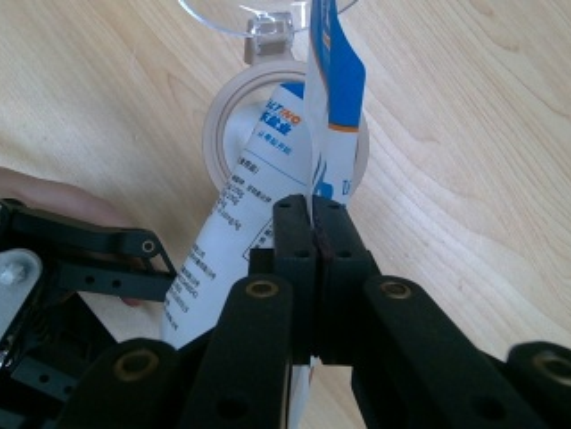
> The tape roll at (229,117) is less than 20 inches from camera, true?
yes
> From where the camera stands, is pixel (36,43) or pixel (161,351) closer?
pixel (161,351)
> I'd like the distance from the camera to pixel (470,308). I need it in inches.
11.4 inches
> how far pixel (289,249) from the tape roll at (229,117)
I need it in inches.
4.5 inches
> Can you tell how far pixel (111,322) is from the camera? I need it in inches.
10.3 inches
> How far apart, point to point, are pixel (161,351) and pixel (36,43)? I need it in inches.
11.2 inches
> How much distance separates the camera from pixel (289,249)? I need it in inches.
3.3 inches
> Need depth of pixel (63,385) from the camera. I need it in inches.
5.9 inches
